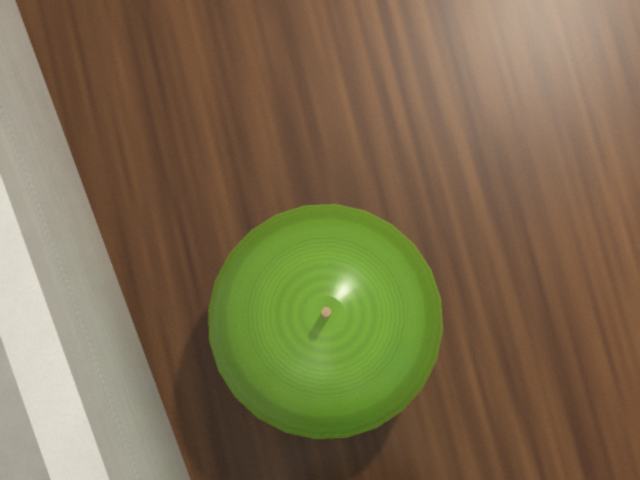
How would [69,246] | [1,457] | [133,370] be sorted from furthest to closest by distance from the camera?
[1,457] > [133,370] > [69,246]

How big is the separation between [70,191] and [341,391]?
4.13 inches

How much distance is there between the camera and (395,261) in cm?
30.9

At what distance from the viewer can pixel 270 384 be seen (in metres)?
0.30

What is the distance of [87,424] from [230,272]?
86 mm

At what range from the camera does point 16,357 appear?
0.792 feet

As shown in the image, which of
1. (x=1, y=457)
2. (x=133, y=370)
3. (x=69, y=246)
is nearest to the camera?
(x=69, y=246)

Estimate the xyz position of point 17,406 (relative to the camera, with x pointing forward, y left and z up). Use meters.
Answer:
(0.356, 0.097, -0.053)

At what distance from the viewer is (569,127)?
1.217 feet

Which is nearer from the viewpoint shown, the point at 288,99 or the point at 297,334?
the point at 297,334

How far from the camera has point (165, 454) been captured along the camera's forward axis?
1.068 feet

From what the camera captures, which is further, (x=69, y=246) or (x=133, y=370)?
(x=133, y=370)

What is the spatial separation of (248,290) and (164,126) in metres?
0.09

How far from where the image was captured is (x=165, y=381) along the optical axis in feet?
1.18

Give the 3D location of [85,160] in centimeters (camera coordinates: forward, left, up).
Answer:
(36.9, 7.8, 2.6)

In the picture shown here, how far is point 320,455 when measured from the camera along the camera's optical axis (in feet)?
1.17

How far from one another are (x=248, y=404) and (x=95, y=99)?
0.398 feet

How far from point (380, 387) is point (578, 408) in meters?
0.09

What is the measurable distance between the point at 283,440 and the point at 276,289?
0.247ft

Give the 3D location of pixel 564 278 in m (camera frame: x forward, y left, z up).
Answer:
(0.364, -0.080, -0.013)

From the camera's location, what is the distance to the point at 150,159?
0.37 meters

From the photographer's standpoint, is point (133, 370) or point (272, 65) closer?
point (133, 370)

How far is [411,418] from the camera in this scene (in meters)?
0.36
